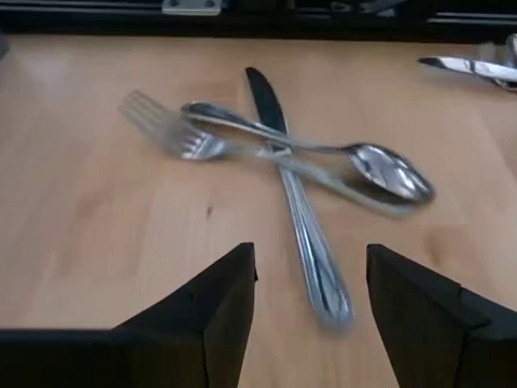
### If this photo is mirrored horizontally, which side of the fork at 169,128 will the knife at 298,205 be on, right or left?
left

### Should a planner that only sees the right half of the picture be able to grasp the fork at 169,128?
no

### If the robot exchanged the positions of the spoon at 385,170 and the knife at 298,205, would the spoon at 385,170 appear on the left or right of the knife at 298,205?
left

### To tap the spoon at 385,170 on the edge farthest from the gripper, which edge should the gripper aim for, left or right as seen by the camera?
right

